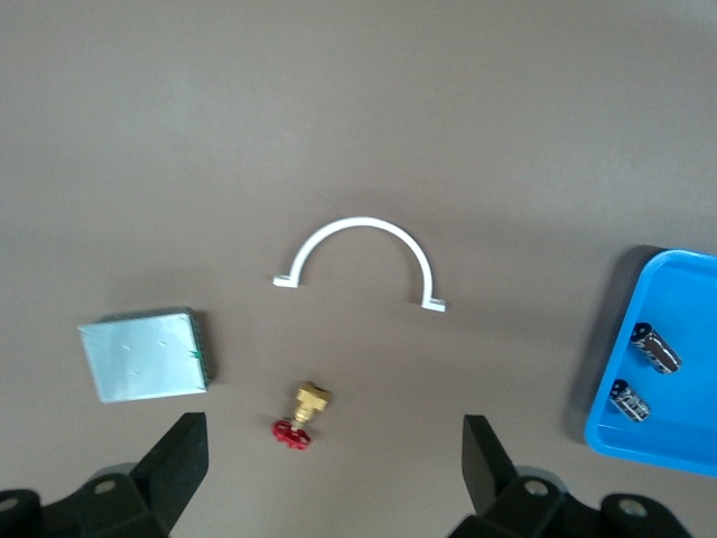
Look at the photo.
Prompt: Point to the tray, then give the depth in inches.
Response: column 688, row 293, 20 inches

Prompt: Depth reading at the point at column 205, row 92 (inches)? Just the number.
Response: 19

Prompt: Where in the image do you see any capacitors, and how far from the camera (in inches)?
Response: column 630, row 400, 20 inches

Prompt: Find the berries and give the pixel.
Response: Not in this picture.

Prompt: Could you estimate how much farther the point at column 359, row 437 is from the camera than the point at column 570, row 31 (inches)? Just the number.
Response: 4

Prompt: Report the depth value at the grey box. (in inches) Just the number.
Response: 20

